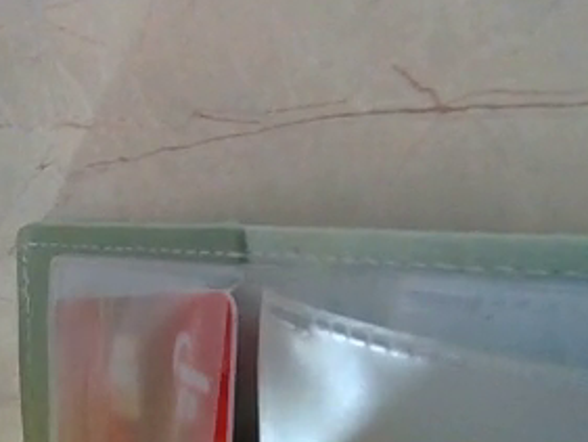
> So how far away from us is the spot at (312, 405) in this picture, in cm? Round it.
Estimated at 9 centimetres.
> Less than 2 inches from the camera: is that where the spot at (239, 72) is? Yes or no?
No.
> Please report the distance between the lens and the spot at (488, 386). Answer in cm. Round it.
8 centimetres.
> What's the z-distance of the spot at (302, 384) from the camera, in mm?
Around 94 millimetres.
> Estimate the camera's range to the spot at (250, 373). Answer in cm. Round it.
Looks like 10 centimetres.
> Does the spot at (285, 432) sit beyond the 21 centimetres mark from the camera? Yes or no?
No.
